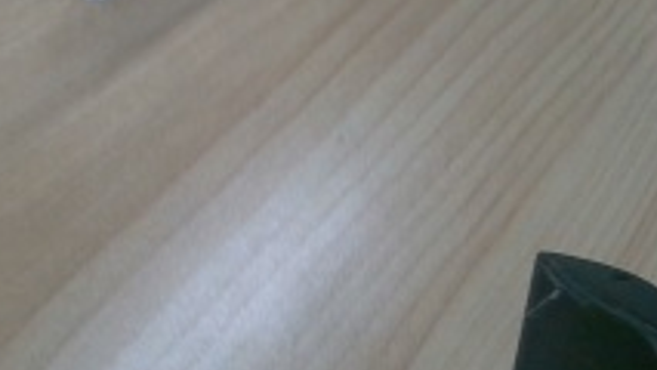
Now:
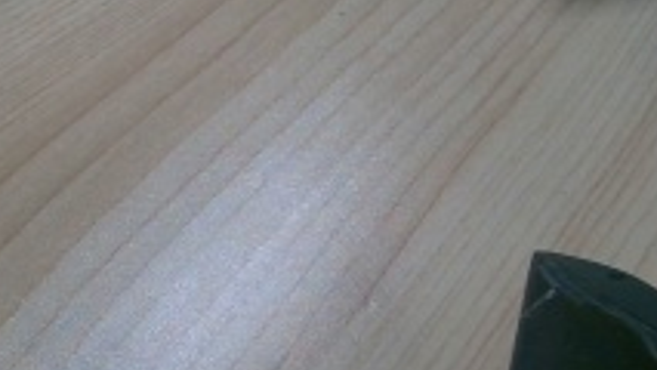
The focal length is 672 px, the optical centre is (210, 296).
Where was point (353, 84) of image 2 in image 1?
[351, 212]
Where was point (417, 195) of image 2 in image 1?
[412, 327]
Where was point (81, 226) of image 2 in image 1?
[98, 367]
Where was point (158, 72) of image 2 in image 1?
[168, 205]
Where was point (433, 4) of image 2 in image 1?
[429, 124]
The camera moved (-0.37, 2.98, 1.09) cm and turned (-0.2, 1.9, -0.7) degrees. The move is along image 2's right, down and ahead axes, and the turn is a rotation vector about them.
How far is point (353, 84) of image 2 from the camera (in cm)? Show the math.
Same point in image 1: (351, 212)
Lens distortion: small
With the camera's turn undone = (351, 212) rotated by (0.2, -1.9, 0.7) degrees = (329, 212)
Parallax in y = 212 - 84 = 128 px
Pixels from centre = 212 - 296 = -84 px
Depth = (focal length * move down - pixels from centre * move ahead) / parallax = (672 * 2.98 - (-84) * 1.09) / 128 = (2002.56 - (-91.56)) / 128 = 2094.12 / 128 = 16.4 cm
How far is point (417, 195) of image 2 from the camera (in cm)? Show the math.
Same point in image 1: (412, 327)
Lens distortion: small
With the camera's turn undone = (412, 327) rotated by (0.2, -1.9, 0.7) degrees = (388, 327)
Parallax in y = 327 - 195 = 132 px
Pixels from centre = 327 - 296 = 31 px
Depth = (focal length * move down - pixels from centre * move ahead) / parallax = (672 * 2.98 - 31 * 1.09) / 132 = (2002.56 - 33.79) / 132 = 1968.77 / 132 = 14.9 cm
